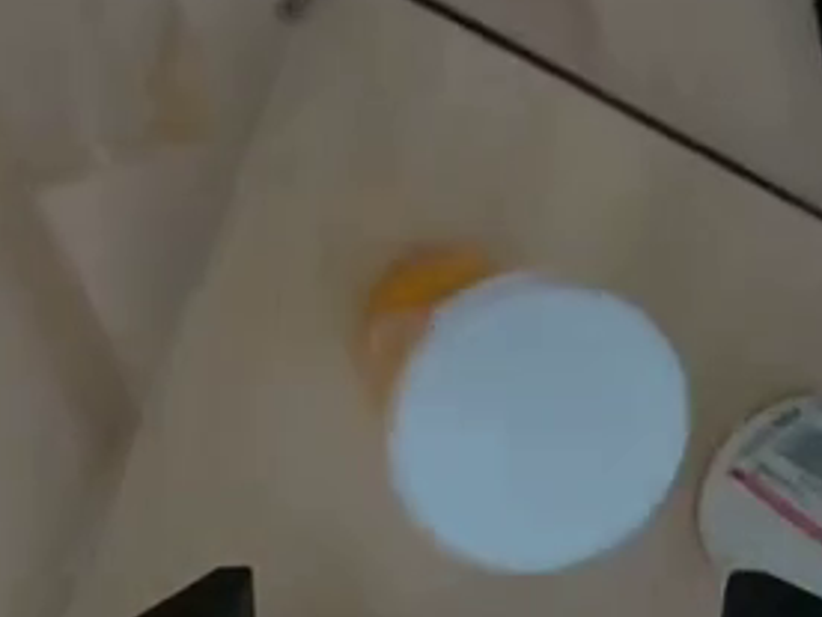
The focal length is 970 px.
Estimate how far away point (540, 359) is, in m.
0.138
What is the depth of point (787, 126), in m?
0.248
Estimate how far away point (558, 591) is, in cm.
22.9
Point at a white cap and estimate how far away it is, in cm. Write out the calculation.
Location: (540, 403)
Edges: (391, 424), (686, 424)
Span in pixels = 686 - 391 = 295 px
True span ~ 4.4 cm
Depth = focal length * true span / span in pixels = 970 * 4.4 / 295 = 14.5 cm
